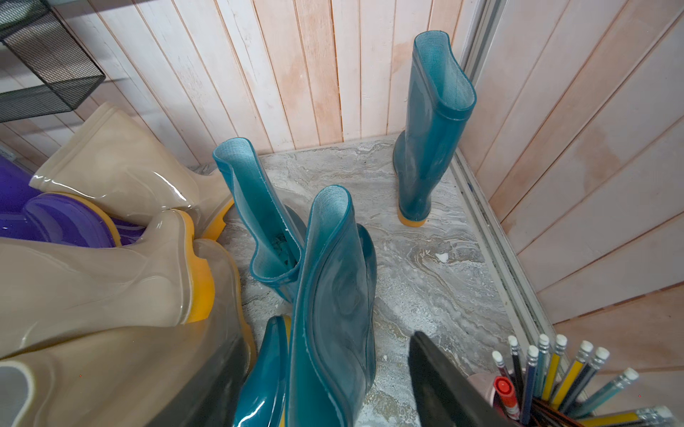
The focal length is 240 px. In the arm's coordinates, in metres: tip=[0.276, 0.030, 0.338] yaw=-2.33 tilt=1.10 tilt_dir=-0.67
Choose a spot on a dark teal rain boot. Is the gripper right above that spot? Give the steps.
Dark teal rain boot: pixel (442, 96)
Where the gripper would land: (364, 384)
Offset right in the image ≈ 0.118 m
Offset up in the image ≈ 0.244 m
Image right, in the arm's axes = (cos(yaw), sin(yaw)) = (cos(-2.33), sin(-2.33)) = (-0.688, -0.725)
Image up, in the arm's axes = (-sin(yaw), cos(yaw)) = (0.725, -0.688)
Move = offset right × image right + offset up × image up = 0.118 × (-0.688, -0.725) + 0.244 × (0.725, -0.688) = (0.096, -0.253) m
Target = tip + move = (0.276, 0.030) + (0.096, -0.253) = (0.372, -0.223) m
Distance to move = √(0.096² + (-0.253)²) = 0.271 m
Lined up (within 0.02 m)? 0.271 ≥ 0.02, so no
